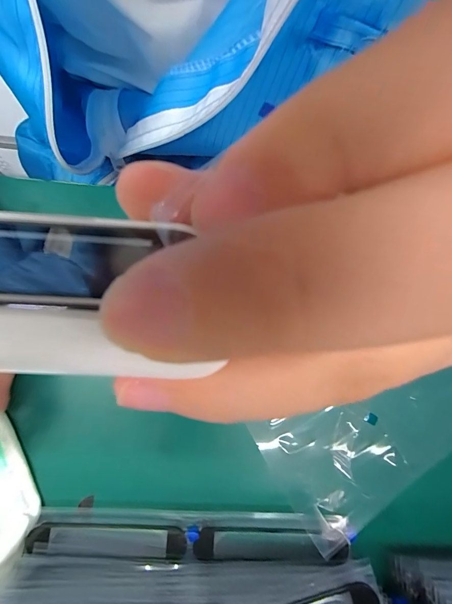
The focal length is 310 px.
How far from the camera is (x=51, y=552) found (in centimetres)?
15.6

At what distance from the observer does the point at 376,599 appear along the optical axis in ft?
0.42

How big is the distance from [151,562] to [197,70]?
0.25m

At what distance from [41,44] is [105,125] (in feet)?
0.31

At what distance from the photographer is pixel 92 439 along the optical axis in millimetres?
197

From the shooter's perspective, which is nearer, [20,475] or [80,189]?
[20,475]

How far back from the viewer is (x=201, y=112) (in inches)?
6.23

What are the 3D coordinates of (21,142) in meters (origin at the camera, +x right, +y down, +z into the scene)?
(-0.203, -0.158, 0.304)

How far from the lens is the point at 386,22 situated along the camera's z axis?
134mm

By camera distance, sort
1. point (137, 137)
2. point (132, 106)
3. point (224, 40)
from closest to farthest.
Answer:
1. point (224, 40)
2. point (137, 137)
3. point (132, 106)

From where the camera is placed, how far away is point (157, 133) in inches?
7.15

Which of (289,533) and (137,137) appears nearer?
(289,533)

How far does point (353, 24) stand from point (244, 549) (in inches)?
10.21

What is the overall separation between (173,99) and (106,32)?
0.223 feet

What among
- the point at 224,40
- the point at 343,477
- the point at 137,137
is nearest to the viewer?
the point at 224,40

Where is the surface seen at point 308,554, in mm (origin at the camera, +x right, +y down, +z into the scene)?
(42, 128, 156)

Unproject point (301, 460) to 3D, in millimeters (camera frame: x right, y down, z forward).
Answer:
(45, 94, 182)

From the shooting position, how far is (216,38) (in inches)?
6.18

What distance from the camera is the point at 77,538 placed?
0.16 meters

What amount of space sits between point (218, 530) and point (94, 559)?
0.06 m

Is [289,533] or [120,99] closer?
[289,533]

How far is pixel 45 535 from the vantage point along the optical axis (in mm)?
158

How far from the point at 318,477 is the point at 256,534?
4.5 cm
